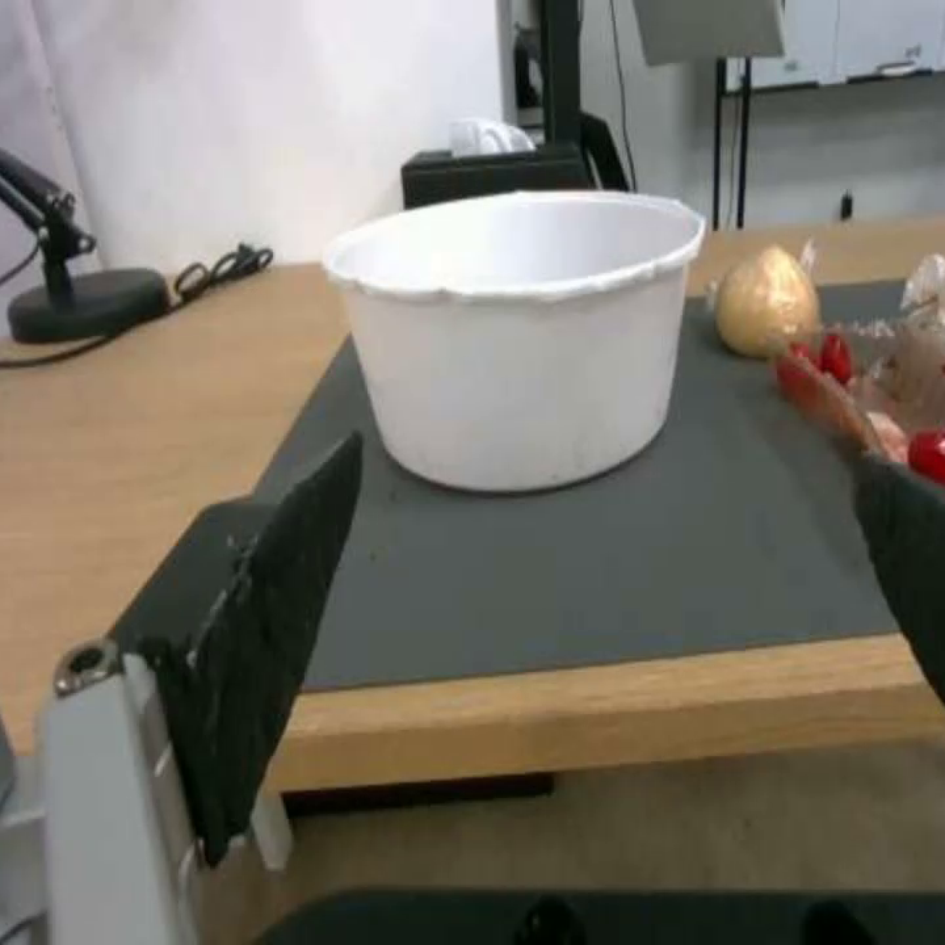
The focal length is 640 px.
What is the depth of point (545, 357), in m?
0.315
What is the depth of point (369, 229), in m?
0.428
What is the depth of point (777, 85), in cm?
271.6
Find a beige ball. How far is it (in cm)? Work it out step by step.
Pixel: (768, 299)
Edges: (718, 327), (812, 280)
Size in pixels = sqrt((812 - 718)^2 + (327 - 280)^2) = 105 px
Physical size ≈ 7.3 cm
Distance = focal length * physical size / size in pixels = 640 * 7.3 / 105 = 44.5 cm
